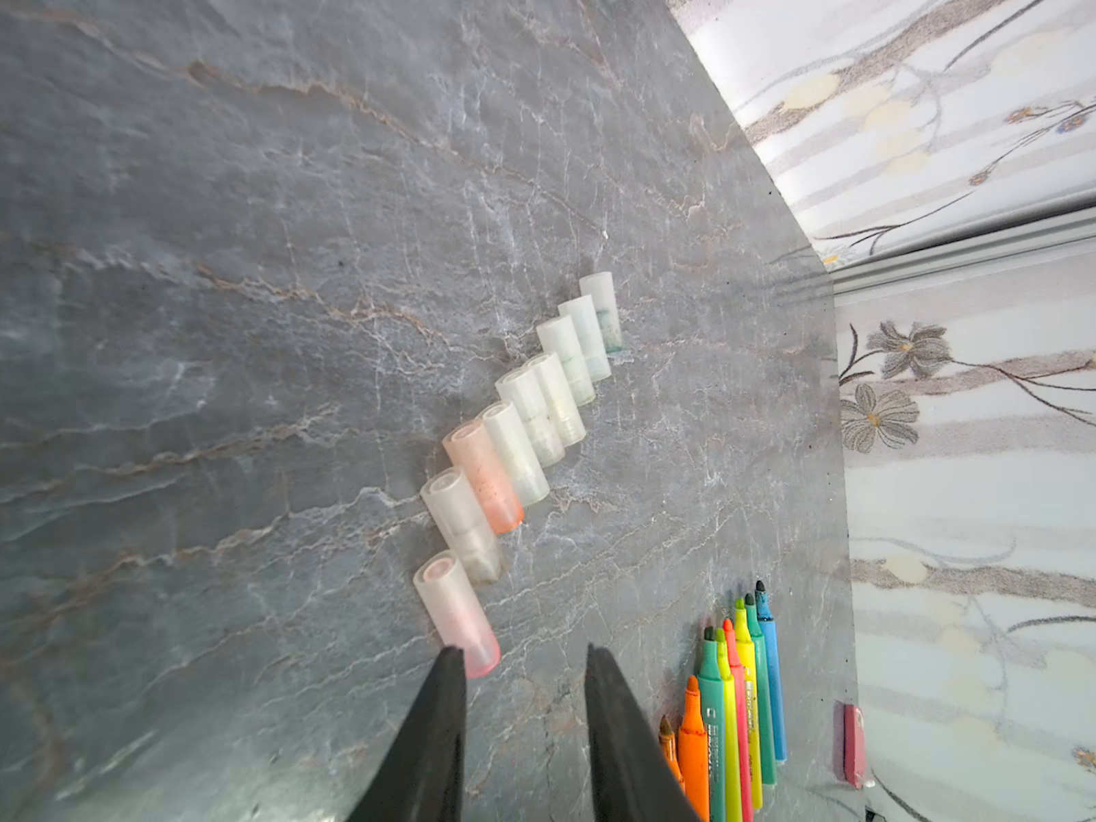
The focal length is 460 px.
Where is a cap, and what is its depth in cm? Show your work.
Pixel: (443, 586)
Edges: (430, 559), (486, 672)
Apparent size = √((486 − 430)² + (672 − 559)²) = 126 px
True size ≈ 3.8 cm
Depth = focal length × true size ÷ apparent size = 460 × 3.8 ÷ 126 = 13.9 cm
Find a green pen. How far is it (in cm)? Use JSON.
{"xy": [749, 603], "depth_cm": 32.7}
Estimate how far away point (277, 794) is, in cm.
11.3
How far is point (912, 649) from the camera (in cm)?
63.6
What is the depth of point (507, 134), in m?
0.193
